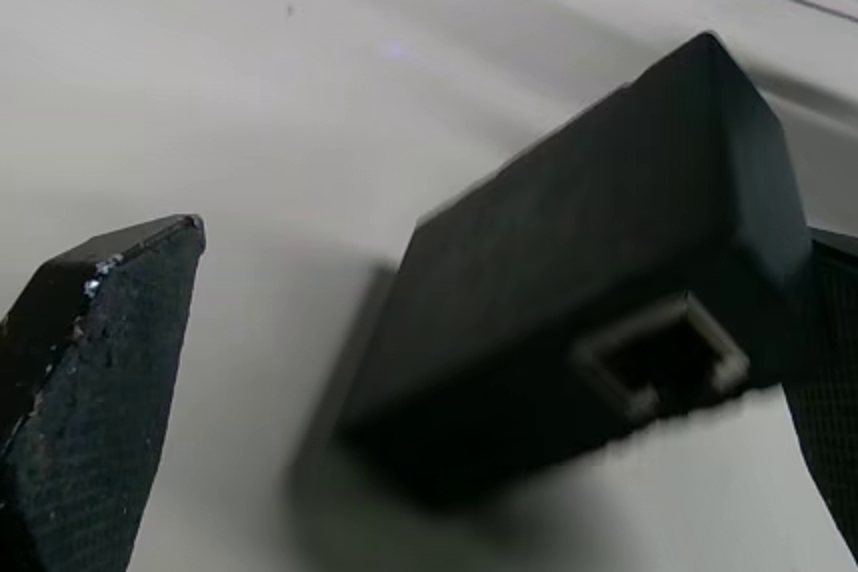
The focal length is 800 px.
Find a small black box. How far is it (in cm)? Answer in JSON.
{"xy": [615, 287], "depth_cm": 7.9}
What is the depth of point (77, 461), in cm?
6.6
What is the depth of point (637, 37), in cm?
22.2
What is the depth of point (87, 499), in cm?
6.7
